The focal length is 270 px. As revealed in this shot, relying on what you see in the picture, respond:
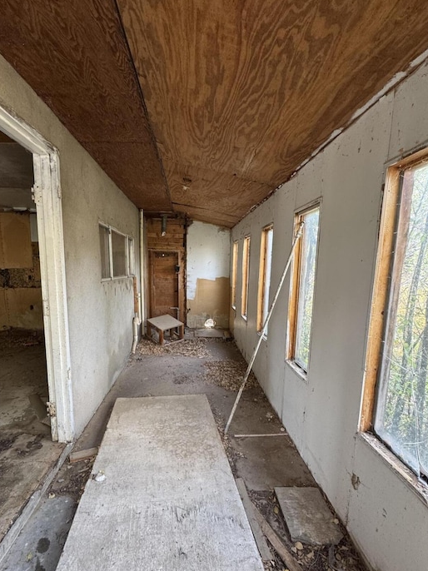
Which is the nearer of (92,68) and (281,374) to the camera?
(92,68)

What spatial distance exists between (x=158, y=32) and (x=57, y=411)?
2.63 metres

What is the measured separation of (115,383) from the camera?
385cm

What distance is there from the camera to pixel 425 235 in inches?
56.6

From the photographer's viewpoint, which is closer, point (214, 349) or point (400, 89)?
point (400, 89)

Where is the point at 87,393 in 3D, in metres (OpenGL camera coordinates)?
(-1.32, -1.13, -2.65)

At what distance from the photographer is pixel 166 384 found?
12.8 feet

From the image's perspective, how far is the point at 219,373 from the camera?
14.6ft

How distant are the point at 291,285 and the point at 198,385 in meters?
2.08

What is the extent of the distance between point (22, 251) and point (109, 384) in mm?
4285

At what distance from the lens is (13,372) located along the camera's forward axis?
3.58m

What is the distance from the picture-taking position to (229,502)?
1659 mm

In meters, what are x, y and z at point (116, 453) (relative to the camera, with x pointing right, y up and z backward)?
(-0.80, -1.38, -2.07)

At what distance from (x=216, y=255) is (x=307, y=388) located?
5465mm

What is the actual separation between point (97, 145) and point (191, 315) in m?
5.35

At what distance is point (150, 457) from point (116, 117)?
8.78ft

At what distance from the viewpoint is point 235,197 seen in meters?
4.34

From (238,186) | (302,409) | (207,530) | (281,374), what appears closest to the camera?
(207,530)

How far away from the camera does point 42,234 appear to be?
2.13 meters

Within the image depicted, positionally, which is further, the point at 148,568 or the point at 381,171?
the point at 381,171

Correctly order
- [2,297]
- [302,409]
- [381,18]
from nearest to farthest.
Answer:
1. [381,18]
2. [302,409]
3. [2,297]

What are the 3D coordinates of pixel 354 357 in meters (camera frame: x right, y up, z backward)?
(0.88, -0.47, -1.75)

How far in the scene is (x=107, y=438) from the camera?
7.37 feet
